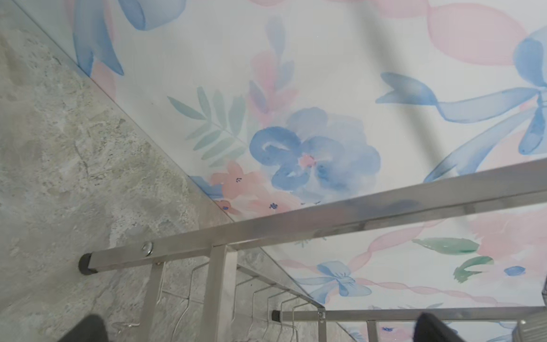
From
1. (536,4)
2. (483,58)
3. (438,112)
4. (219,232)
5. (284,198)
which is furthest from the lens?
(284,198)

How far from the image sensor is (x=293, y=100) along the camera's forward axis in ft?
1.016

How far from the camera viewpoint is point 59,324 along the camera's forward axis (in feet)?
0.773

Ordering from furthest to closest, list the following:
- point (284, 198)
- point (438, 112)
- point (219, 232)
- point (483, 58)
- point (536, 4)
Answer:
1. point (284, 198)
2. point (438, 112)
3. point (483, 58)
4. point (536, 4)
5. point (219, 232)

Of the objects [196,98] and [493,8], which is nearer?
[493,8]

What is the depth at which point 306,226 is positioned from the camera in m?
0.167

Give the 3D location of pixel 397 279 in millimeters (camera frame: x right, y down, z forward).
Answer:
(212, 172, 568)

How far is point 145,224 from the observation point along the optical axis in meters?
0.318

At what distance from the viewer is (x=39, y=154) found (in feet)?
0.792

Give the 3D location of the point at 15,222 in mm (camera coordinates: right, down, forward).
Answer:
(-184, 34, 221)

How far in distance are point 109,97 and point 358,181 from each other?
0.295 meters

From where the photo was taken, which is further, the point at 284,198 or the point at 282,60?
the point at 284,198

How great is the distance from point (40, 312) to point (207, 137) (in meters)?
0.207

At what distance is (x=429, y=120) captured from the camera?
0.313 m

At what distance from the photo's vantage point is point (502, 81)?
0.275 m

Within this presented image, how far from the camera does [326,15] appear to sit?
245mm

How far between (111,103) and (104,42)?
0.058 m

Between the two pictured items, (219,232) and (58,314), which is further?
(58,314)

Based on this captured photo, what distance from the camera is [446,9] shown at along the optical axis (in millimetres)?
235

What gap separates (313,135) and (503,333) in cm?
64.3

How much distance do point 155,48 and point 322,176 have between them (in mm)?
229

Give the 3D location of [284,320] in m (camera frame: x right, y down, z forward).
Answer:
(0.016, 0.217, 0.515)

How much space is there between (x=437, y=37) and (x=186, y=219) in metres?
0.301
